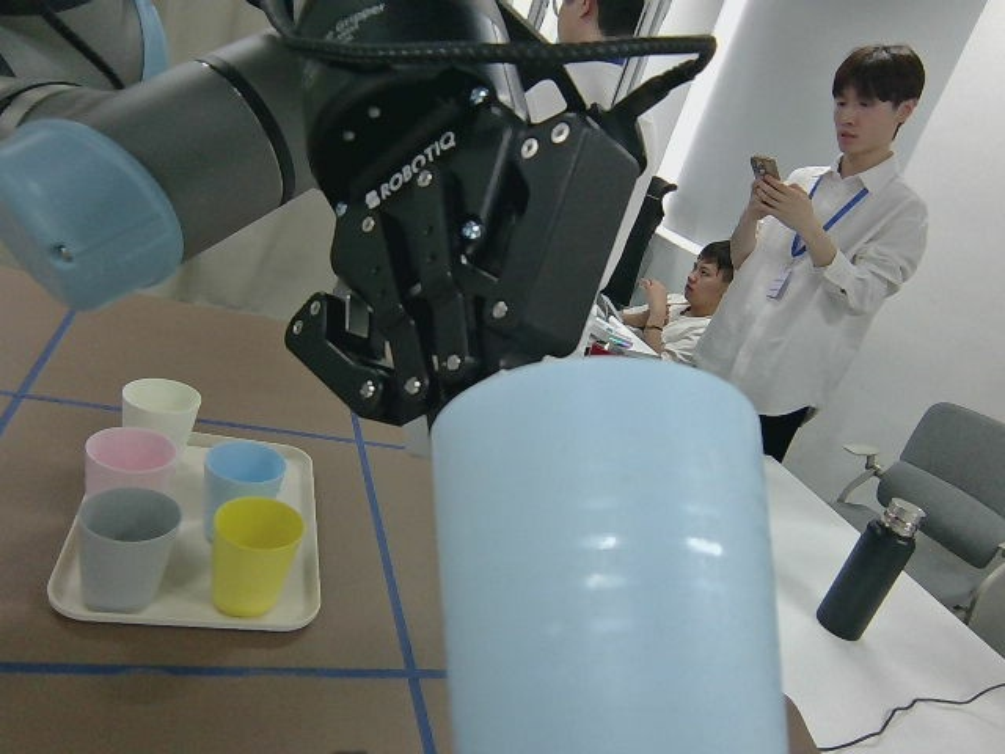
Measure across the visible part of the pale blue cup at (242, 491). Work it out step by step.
True size ≈ 6.5 cm
Edge pixels: (205, 490), (277, 492)
Size in the image = √((277 - 205)² + (492 - 490)²) = 72 px
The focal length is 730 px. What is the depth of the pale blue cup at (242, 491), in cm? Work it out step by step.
Distance = focal length × true size / size in the image = 730 × 6.5 / 72 = 65.9 cm
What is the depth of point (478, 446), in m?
0.147
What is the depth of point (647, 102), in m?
0.229
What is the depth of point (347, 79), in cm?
22.6
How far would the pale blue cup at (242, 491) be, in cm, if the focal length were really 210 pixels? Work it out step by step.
Distance = focal length × true size / size in the image = 210 × 6.5 / 72 = 19.0 cm
